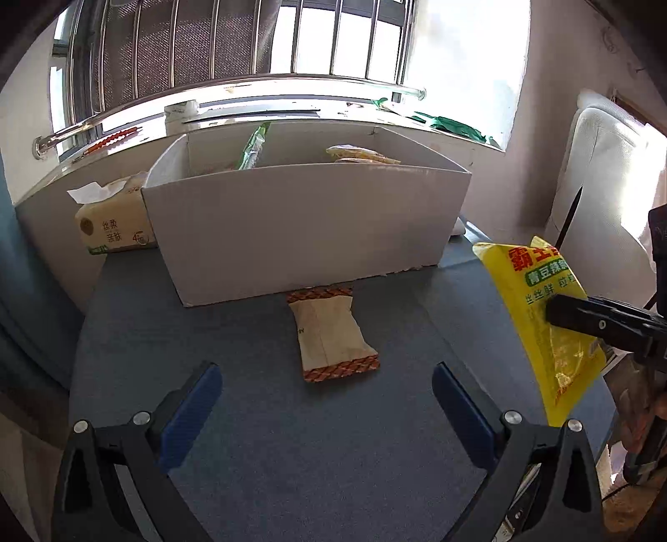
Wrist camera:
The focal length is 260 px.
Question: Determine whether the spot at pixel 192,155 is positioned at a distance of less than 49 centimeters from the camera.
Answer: Yes

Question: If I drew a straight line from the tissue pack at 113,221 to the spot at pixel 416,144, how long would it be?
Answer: It's about 39.5 centimeters.

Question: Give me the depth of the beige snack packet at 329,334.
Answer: Estimated at 19.3 centimeters.

